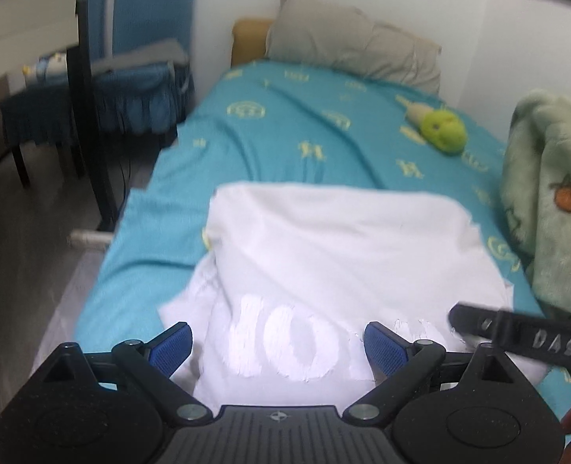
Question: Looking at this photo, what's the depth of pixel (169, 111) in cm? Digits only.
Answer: 86.4

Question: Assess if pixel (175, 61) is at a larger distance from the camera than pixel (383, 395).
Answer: Yes

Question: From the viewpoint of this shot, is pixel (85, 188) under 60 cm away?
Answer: No

